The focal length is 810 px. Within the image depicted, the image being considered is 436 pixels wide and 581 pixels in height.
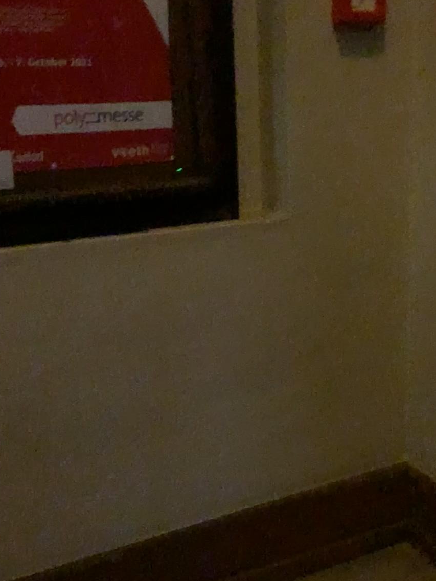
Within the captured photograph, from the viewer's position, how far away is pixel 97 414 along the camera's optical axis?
74.2 inches

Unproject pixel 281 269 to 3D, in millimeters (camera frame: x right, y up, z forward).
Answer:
(158, 53, 2008)

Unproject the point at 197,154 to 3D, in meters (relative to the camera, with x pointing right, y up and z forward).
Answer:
(-0.05, 0.31, 1.86)

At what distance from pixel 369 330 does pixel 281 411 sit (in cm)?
32

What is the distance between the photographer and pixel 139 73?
187 cm

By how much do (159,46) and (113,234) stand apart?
456mm

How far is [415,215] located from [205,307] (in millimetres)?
622

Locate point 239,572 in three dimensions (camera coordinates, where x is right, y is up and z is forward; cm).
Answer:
(6, -72, 211)

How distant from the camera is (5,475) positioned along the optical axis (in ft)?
5.97

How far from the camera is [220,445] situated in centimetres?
205

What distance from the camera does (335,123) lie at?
77.8 inches

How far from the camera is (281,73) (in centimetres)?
196

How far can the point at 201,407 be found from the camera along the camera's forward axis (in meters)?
2.00

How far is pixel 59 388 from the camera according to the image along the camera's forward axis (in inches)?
72.0

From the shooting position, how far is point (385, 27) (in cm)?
197
